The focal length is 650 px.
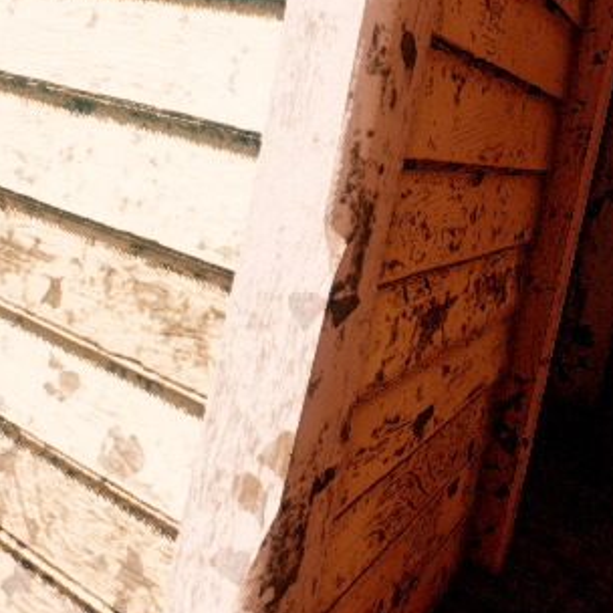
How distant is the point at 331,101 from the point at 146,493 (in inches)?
28.5

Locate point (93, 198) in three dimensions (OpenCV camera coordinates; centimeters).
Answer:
(-36, -20, 119)

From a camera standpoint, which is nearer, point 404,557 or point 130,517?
point 130,517

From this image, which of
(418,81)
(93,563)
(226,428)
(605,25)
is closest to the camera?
(418,81)

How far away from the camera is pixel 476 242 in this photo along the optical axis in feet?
4.74

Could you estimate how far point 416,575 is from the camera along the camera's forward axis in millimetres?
1772

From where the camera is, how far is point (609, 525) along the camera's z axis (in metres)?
2.51

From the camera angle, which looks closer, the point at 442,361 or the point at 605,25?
the point at 442,361

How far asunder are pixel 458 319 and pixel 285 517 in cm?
65

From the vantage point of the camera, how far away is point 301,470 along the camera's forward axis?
3.40 feet

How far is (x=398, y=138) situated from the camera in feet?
3.10

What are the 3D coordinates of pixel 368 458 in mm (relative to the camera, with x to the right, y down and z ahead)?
(126, 274, 1289)

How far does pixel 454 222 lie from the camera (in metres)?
1.31

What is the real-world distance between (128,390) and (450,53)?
0.81 meters

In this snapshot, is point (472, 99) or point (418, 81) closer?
point (418, 81)

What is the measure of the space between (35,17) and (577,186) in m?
1.42

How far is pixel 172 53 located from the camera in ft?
3.43

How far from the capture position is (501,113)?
4.46 feet

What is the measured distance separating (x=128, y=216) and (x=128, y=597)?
2.09 ft

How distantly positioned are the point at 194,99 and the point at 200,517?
64cm

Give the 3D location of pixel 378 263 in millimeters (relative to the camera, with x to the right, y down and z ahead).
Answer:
(116, -72, 1020)

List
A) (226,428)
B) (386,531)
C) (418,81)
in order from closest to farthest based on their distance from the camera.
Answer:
(418,81), (226,428), (386,531)

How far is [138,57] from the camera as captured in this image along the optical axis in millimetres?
1088
